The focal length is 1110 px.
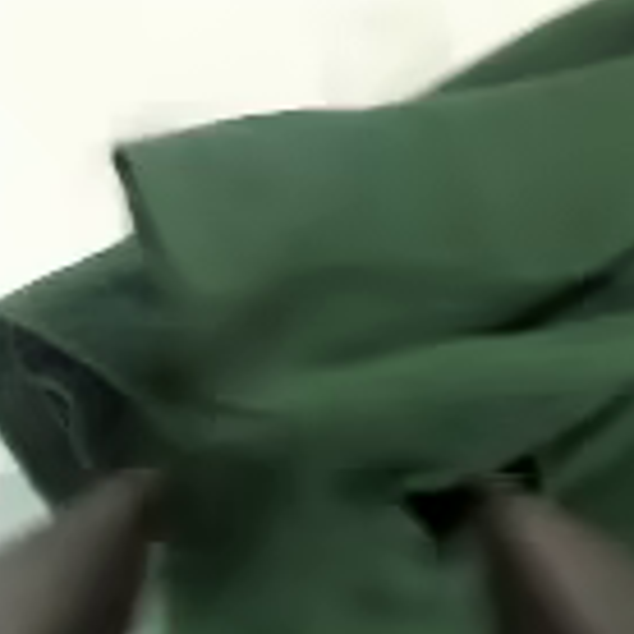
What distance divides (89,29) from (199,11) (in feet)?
0.087

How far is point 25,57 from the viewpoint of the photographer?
247 mm

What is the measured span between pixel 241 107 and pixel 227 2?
0.082ft

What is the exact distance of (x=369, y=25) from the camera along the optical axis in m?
0.278

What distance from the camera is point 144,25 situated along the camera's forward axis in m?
0.257

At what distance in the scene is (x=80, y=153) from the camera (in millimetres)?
253

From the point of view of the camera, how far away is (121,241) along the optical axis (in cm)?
25.1

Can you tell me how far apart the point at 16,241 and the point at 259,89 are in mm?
69

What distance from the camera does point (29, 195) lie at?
0.817ft

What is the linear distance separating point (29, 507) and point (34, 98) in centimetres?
9.2

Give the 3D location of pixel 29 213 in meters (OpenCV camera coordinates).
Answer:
(-0.065, -0.023, 0.249)

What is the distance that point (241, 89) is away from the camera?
0.873 feet

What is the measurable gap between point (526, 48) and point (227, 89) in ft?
0.267

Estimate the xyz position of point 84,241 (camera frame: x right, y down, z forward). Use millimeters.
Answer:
(-53, -17, 254)

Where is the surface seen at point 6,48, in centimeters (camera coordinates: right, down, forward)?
(-6.8, -5.9, 24.5)

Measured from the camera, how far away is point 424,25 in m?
0.284

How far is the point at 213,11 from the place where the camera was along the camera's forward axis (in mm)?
263
